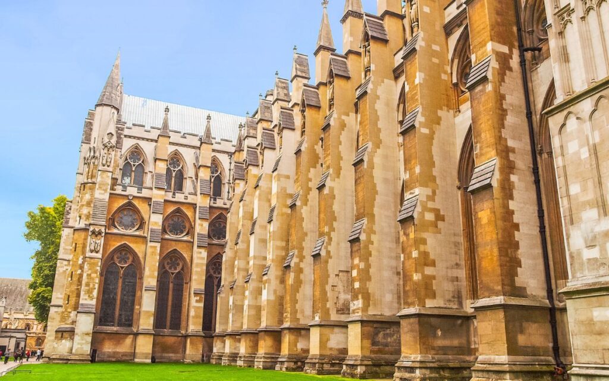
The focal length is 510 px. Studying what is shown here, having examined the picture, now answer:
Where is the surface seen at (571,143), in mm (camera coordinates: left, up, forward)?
(-5159, 903, 9898)

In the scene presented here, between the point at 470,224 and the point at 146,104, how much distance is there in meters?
38.2

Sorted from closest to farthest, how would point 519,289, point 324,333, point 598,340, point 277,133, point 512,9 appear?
point 598,340 < point 519,289 < point 512,9 < point 324,333 < point 277,133

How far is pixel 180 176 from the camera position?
4256cm

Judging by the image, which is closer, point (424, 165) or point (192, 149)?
point (424, 165)

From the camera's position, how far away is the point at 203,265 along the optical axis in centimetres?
3734

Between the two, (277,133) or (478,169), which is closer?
(478,169)

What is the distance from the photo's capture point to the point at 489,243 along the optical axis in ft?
40.1

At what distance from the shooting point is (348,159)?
22375 mm

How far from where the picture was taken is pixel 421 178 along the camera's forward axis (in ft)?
51.2

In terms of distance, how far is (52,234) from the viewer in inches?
1758

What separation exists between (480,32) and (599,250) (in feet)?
24.3

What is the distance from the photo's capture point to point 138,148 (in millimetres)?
41625

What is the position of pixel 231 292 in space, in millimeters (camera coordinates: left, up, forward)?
(4790, -6652, 33375)

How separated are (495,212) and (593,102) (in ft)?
11.7

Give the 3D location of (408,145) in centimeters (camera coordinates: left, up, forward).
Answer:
(-332, 143, 1627)

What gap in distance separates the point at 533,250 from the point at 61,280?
32368 millimetres

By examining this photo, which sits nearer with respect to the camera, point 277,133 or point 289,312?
point 289,312

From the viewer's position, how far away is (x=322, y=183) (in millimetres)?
21734

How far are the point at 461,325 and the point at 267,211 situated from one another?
17.5 m

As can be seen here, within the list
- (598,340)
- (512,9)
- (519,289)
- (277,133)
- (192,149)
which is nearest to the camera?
(598,340)

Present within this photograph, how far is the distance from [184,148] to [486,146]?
1335 inches

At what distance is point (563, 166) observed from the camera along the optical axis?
10.0 meters
